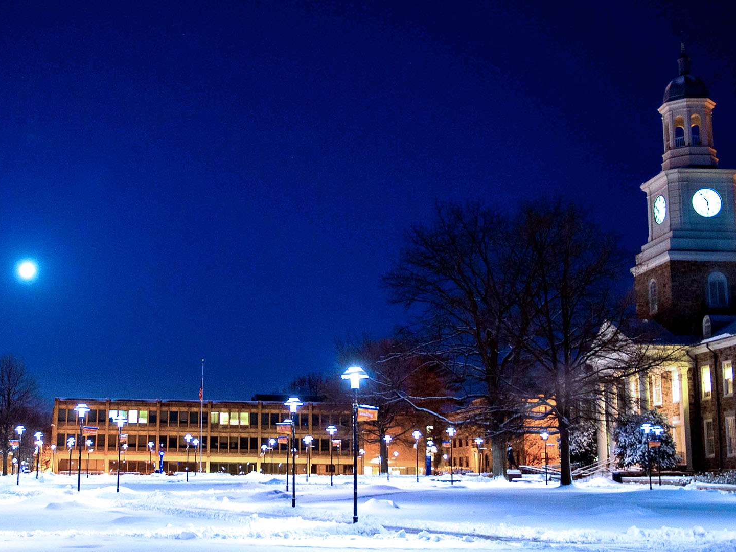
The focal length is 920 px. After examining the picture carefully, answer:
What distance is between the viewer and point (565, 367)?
123 feet

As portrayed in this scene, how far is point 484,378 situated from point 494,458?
8.53 m

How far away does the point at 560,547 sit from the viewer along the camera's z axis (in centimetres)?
1638

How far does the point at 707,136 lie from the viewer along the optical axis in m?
59.7

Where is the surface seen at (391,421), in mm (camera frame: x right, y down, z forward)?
(2003, 12390, 78579)

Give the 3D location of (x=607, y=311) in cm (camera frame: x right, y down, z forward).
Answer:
(984, 144, 3849)

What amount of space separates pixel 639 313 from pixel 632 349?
891 inches

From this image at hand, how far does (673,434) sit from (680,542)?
42.5m

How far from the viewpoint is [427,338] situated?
4222 centimetres

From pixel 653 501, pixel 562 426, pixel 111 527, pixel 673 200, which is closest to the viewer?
pixel 111 527

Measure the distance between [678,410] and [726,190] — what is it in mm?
13985

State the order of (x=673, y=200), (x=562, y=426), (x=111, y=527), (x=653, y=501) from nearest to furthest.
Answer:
(x=111, y=527) < (x=653, y=501) < (x=562, y=426) < (x=673, y=200)

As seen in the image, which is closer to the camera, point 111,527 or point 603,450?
point 111,527

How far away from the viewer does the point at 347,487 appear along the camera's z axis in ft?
148

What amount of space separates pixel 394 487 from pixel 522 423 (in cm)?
650

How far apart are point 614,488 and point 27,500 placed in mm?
23273

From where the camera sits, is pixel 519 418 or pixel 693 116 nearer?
pixel 519 418

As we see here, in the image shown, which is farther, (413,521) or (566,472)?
(566,472)

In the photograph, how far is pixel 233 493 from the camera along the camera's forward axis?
36.7 m

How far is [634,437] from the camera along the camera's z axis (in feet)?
176

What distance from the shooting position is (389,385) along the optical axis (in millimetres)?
42543

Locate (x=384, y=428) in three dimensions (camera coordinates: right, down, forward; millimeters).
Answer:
(1296, 12365, 75226)

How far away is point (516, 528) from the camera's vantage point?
19.3m
